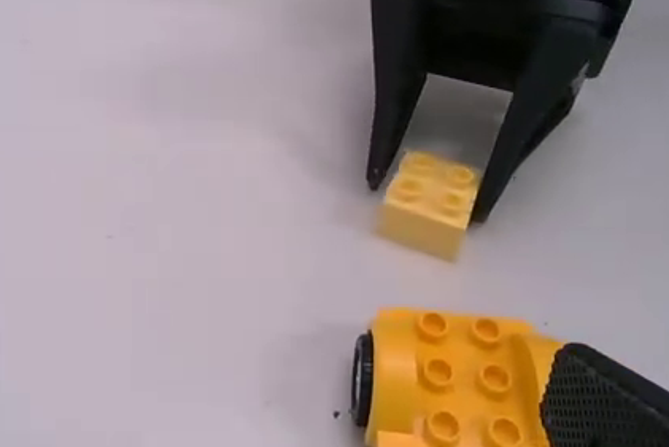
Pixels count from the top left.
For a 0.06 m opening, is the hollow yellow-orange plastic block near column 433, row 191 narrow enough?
Yep
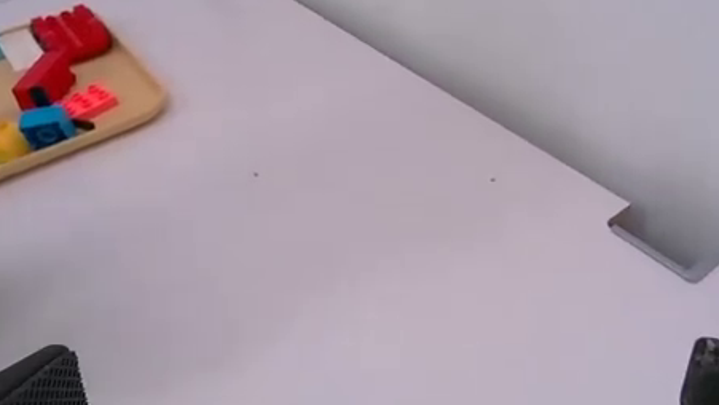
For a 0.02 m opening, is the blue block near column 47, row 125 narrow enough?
Nope
